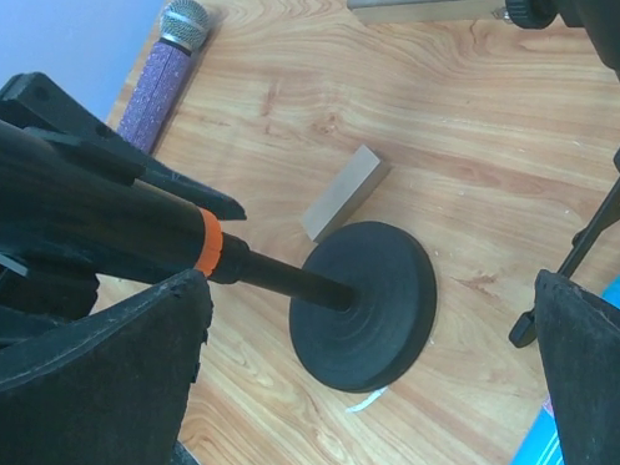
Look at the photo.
the small wooden block at (342, 193) camera range - 38 cm
which nearer point (610, 33) or point (397, 86) - point (610, 33)
point (216, 120) to point (82, 157) depth separation - 38 cm
viewer distance to point (140, 65) - 73 cm
3D dist point (610, 33) to point (140, 65) - 68 cm
estimated depth of point (157, 392) - 12 cm
